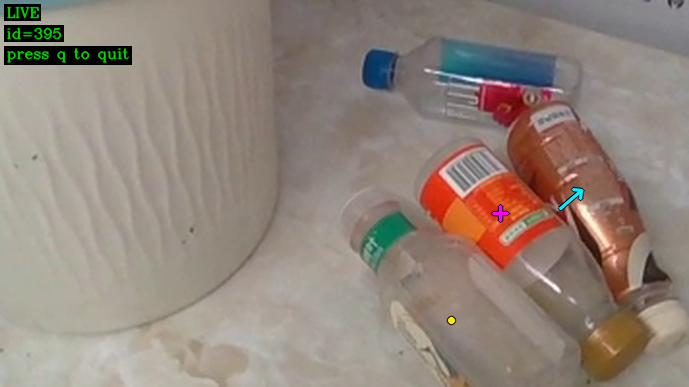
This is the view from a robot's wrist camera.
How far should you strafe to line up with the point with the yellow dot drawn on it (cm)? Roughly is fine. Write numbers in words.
right: five centimetres
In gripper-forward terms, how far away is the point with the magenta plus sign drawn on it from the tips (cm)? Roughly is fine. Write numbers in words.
thirty centimetres
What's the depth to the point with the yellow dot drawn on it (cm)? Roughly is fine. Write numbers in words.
forty centimetres
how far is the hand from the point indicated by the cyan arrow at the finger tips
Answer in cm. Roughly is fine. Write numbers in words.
thirty-nine centimetres
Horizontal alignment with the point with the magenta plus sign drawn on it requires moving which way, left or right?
right
